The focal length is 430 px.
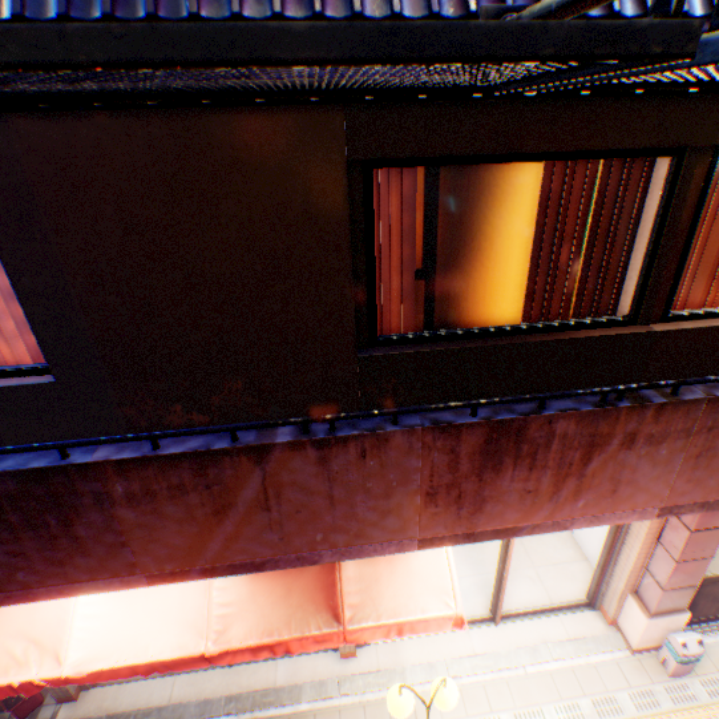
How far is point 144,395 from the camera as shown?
392 centimetres

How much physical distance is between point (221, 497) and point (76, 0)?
259cm

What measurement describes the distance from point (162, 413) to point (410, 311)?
2.52 metres

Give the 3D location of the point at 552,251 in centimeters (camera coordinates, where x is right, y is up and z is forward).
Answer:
(186, 103, 400)

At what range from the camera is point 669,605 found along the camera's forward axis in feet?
19.2

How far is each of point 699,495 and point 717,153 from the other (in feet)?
9.38

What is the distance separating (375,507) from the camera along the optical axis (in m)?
3.01

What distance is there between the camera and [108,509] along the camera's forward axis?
2.78m

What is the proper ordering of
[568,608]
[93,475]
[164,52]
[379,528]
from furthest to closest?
1. [568,608]
2. [379,528]
3. [93,475]
4. [164,52]

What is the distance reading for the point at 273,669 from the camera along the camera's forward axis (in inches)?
254

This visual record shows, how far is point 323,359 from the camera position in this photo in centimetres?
392

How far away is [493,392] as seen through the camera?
14.0 ft

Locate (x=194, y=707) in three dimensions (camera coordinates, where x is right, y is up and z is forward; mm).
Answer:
(-2286, -4873, 6071)

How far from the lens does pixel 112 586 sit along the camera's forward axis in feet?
10.3

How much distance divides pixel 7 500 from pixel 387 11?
335 cm

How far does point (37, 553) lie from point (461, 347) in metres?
3.56

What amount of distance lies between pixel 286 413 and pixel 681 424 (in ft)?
10.6

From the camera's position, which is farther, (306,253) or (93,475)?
(306,253)

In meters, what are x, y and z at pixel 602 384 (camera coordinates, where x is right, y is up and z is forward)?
(2.57, -0.27, 4.37)

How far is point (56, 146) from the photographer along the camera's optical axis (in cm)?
295

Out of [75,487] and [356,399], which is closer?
[75,487]

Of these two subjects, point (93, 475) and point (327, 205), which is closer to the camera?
point (93, 475)

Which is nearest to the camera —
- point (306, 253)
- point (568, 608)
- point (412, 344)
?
point (306, 253)
